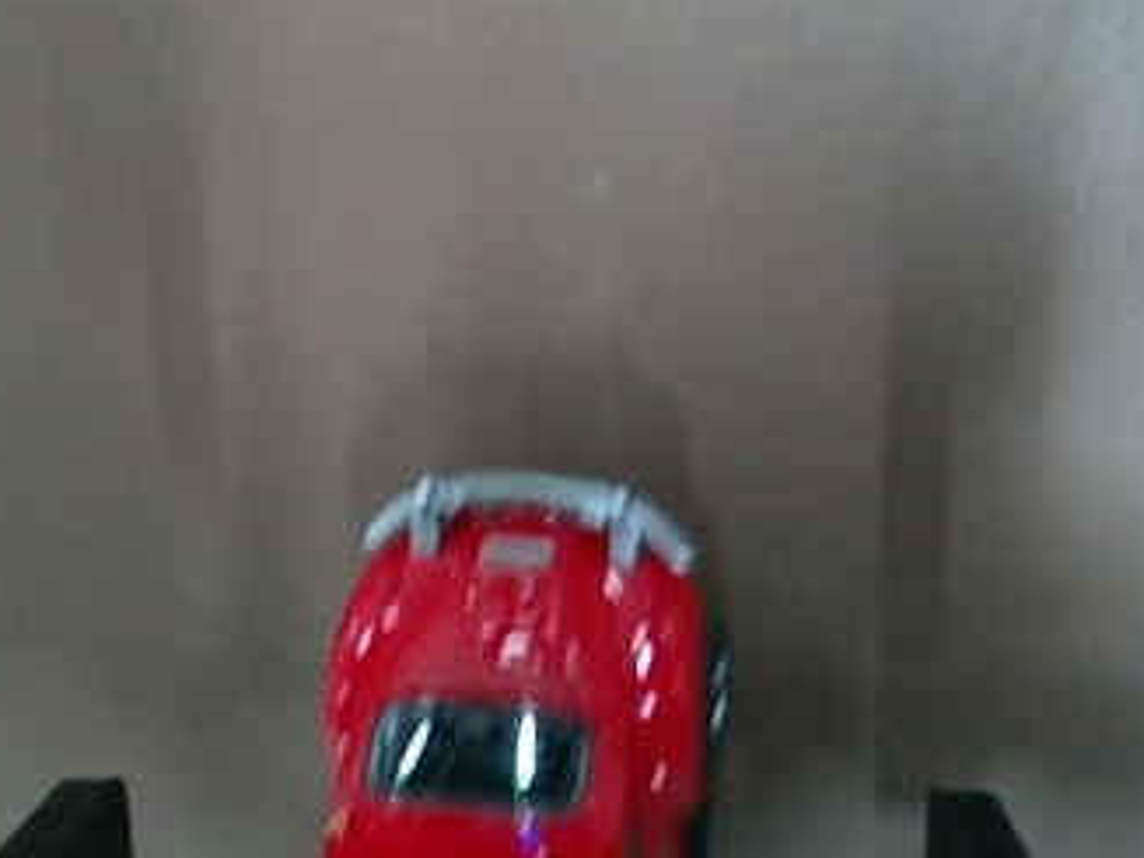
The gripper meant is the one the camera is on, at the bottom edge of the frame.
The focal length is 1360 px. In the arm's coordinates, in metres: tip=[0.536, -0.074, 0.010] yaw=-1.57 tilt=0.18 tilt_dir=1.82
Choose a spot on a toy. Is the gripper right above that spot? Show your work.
Toy: pixel (526, 674)
Spot straight below the gripper: (542, 824)
Offset right in the image ≈ 0.005 m
Offset up in the image ≈ 0.030 m
Image right, in the arm's axes = (cos(yaw), sin(yaw)) = (cos(-1.57), sin(-1.57)) = (0.001, -1.000)
Image up, in the arm's axes = (-sin(yaw), cos(yaw)) = (1.000, 0.001)
Move = offset right × image right + offset up × image up = 0.005 × (0.001, -1.000) + 0.030 × (1.000, 0.001) = (0.030, -0.005) m
Target = tip + move = (0.536, -0.074) + (0.030, -0.005) = (0.566, -0.079) m
Distance to move = √(0.030² + (-0.005)²) = 0.030 m
Lined up (within 0.02 m)? 0.030 ≥ 0.02, so no
